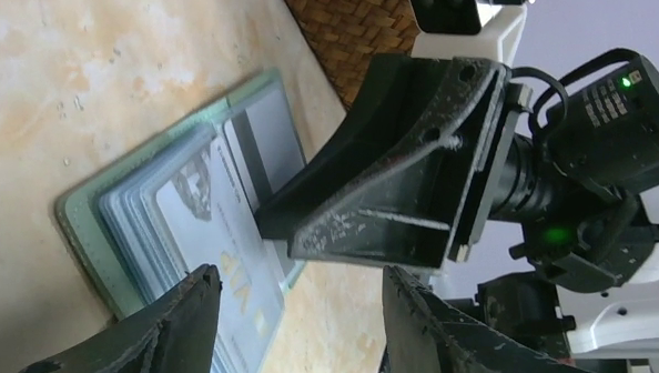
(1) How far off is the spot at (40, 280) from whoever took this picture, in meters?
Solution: It's 0.119 meters away.
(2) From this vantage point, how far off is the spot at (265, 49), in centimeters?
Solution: It's roughly 27.6 centimeters from the lens.
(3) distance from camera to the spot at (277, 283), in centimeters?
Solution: The camera is 22.0 centimeters from the spot at (277, 283).
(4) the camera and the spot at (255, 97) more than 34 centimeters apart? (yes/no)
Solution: no
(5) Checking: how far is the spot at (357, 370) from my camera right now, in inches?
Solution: 13.6 inches, roughly.
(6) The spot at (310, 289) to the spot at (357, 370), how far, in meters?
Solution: About 0.100 meters, straight-line.
